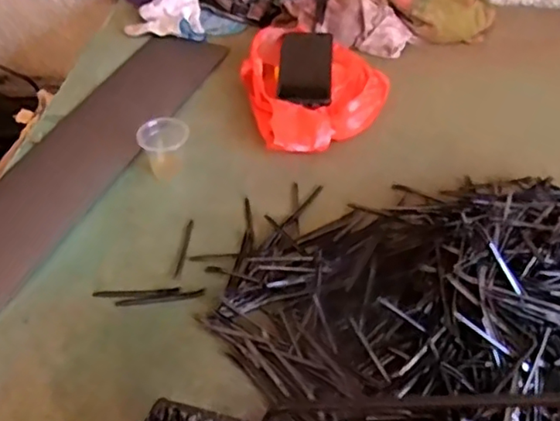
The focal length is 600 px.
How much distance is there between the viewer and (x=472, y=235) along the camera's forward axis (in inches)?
21.96

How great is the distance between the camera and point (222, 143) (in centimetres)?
81.2

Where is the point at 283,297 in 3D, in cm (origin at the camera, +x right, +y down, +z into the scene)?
(0.4, 9.3, 63.7)

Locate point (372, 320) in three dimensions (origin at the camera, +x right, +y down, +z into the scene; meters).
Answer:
(0.090, 0.107, 0.581)

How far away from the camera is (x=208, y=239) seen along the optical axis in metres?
0.699

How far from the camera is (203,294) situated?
0.644m

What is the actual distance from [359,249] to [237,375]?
0.190 metres

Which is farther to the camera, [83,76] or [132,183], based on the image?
[83,76]

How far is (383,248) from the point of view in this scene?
0.631m

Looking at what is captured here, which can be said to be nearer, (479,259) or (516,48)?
(479,259)

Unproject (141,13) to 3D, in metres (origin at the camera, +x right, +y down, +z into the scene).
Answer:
(-0.235, -0.335, 1.018)

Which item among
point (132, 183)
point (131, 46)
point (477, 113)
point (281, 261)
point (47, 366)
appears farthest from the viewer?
point (131, 46)

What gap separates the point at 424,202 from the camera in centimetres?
72.7

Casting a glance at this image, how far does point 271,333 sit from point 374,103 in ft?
1.232

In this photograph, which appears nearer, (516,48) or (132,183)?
(132,183)

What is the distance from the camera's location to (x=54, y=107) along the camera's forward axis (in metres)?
0.894

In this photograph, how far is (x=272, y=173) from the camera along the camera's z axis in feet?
2.540

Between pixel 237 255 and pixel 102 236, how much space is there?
0.526ft

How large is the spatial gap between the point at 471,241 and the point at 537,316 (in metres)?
0.089

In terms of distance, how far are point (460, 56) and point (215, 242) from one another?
0.522 metres

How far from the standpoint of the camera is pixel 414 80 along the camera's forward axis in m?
0.923

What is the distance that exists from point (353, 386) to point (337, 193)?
0.900 feet

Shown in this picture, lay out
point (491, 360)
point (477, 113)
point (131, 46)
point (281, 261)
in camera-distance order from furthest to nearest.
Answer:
1. point (131, 46)
2. point (477, 113)
3. point (281, 261)
4. point (491, 360)
